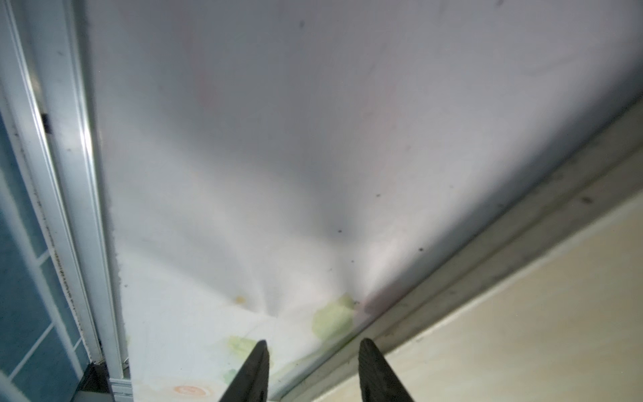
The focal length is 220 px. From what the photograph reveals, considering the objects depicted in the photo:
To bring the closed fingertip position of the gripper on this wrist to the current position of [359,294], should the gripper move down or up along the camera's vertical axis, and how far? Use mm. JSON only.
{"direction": "up", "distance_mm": 19}

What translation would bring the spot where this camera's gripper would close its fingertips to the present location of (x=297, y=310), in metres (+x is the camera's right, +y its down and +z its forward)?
(-0.008, -0.010, 0.008)

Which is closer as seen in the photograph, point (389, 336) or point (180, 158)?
point (180, 158)

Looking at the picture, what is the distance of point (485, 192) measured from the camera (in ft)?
0.210

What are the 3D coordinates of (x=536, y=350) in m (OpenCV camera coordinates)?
(0.097, 0.055, 0.098)

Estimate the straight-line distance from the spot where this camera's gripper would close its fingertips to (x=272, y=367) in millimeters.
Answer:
67

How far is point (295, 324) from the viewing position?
110mm

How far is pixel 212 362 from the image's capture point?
0.138m

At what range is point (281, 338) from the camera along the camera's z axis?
119 mm

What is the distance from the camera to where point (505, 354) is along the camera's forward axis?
100 mm

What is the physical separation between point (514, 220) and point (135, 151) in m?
0.108

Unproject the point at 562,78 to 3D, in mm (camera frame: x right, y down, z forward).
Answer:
(54, -28, 49)

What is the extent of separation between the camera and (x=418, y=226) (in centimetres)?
7.3

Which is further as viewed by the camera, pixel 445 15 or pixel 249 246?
pixel 249 246

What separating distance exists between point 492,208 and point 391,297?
0.162 feet

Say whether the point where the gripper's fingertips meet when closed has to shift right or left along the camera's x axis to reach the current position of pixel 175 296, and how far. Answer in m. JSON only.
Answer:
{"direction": "left", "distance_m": 0.060}

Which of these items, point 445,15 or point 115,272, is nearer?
point 445,15

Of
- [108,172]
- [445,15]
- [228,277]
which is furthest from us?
[228,277]

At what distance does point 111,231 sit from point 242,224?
0.158 ft

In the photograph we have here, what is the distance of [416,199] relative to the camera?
0.066 m

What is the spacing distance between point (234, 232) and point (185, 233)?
0.67 inches

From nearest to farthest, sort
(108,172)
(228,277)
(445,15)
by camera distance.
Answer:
(445,15)
(108,172)
(228,277)

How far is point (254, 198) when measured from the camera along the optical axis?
0.222ft

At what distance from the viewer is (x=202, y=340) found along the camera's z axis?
0.121 meters

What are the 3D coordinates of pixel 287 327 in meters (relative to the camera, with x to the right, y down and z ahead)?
(-0.013, 0.052, 0.112)

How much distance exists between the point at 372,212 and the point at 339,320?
62mm

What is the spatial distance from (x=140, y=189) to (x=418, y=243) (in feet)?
0.295
